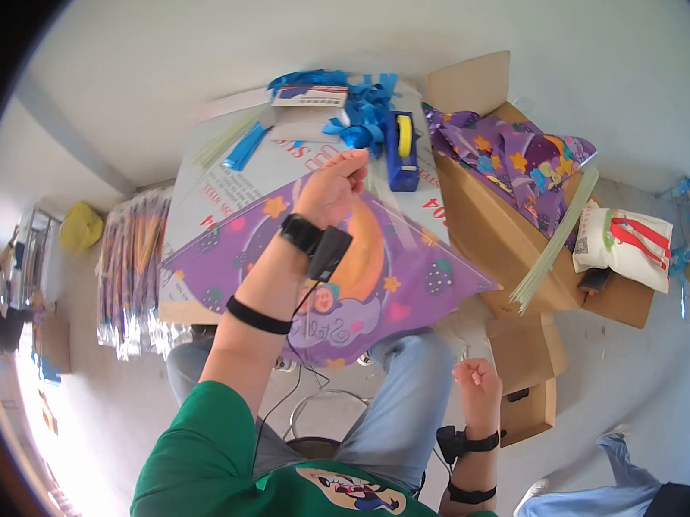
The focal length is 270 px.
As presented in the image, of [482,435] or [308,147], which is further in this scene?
[308,147]

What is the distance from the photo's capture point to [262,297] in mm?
323

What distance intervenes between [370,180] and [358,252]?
0.192 meters

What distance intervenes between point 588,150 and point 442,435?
0.967 metres

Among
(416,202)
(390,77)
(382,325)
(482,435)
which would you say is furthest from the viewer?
(390,77)

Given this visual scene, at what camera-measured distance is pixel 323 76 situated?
0.714 meters

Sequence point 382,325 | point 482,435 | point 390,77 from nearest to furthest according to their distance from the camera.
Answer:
point 482,435, point 382,325, point 390,77

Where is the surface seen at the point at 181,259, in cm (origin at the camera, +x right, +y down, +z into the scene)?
(-45.3, -0.1, 62.7)

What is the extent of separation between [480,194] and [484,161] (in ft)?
0.320

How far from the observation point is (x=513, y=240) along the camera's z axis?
0.596 m

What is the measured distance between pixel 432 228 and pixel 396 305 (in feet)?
0.666

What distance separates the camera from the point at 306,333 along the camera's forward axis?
1.857 ft

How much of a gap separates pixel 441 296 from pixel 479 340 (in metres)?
0.541

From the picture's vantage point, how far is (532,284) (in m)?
0.501

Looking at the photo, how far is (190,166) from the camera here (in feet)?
2.312

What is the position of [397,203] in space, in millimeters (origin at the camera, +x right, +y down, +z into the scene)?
(127, -136, 633)

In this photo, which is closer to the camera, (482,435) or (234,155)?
(482,435)

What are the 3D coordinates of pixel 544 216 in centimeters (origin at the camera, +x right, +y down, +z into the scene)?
(53.2, -11.9, 56.1)

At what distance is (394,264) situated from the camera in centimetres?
59.3

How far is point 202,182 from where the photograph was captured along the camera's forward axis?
2.236 ft

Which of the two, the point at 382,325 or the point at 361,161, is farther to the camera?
the point at 382,325

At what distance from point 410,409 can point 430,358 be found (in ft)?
0.365

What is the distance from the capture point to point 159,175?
814mm
